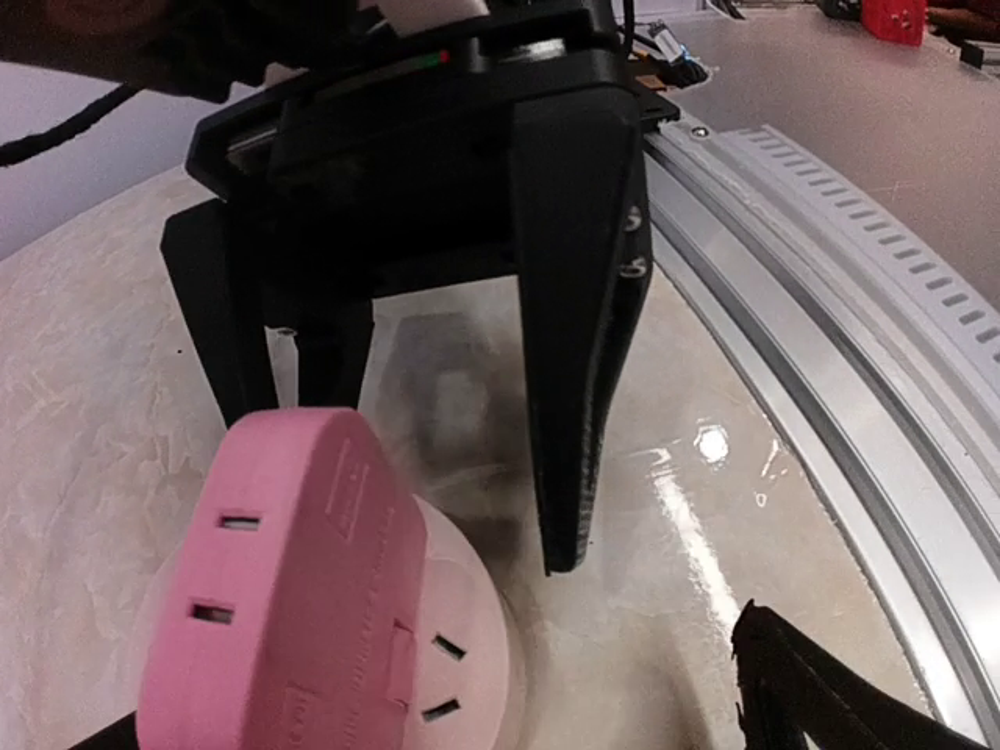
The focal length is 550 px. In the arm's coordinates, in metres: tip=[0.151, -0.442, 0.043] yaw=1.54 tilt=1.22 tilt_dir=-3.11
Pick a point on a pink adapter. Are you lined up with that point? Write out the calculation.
Pink adapter: pixel (335, 617)
Where the gripper would land if lowered vertically: (516, 660)
Offset right in the picture ≈ -0.019 m
Offset up in the picture ≈ -0.004 m
Picture right, in the arm's axes = (cos(yaw), sin(yaw)) = (cos(1.54), sin(1.54)) = (0.031, 1.000)
Picture up, in the arm's axes = (-sin(yaw), cos(yaw)) = (-1.000, 0.031)
Move = offset right × picture right + offset up × picture up = -0.019 × (0.031, 1.000) + (-0.004) × (-1.000, 0.031) = (0.003, -0.019) m
Goal = tip + move = (0.151, -0.442) + (0.003, -0.019) = (0.154, -0.461) m
Length of the move = √(0.003² + (-0.019)²) = 0.019 m
Lined up (within 0.02 m)? 0.019 < 0.02, so yes
